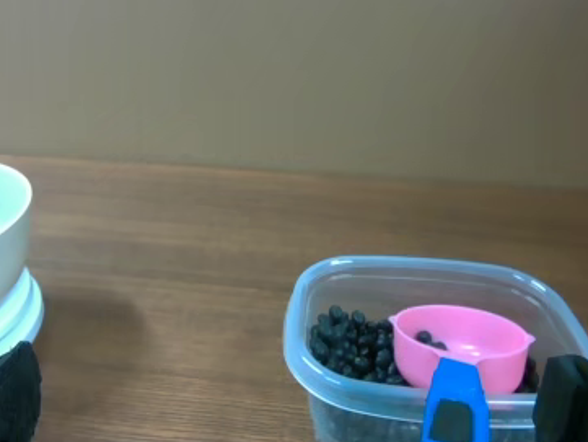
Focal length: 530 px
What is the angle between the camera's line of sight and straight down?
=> 61°
